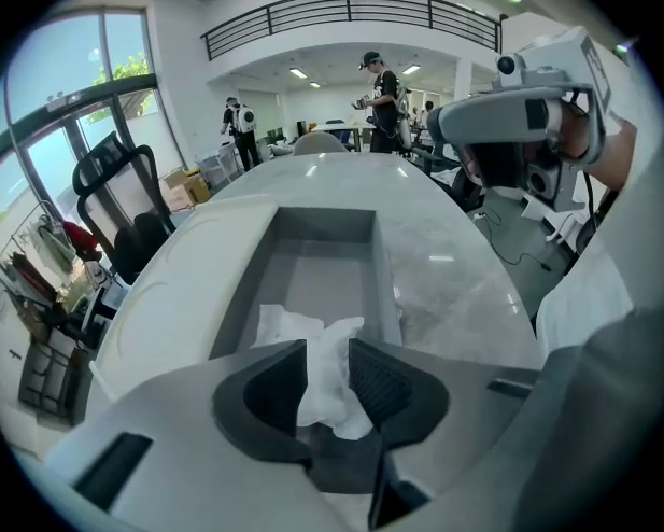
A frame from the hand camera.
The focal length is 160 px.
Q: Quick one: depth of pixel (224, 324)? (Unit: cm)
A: 10.1 centimeters
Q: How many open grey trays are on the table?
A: There is one open grey tray on the table.
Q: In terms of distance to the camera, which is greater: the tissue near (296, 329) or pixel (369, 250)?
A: pixel (369, 250)
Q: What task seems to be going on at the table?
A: The gripper seems to be picking up or placing a crumpled white item at the grey tray.
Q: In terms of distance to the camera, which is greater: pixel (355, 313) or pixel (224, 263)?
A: pixel (355, 313)
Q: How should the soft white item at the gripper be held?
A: Gently, with a light squeeze.
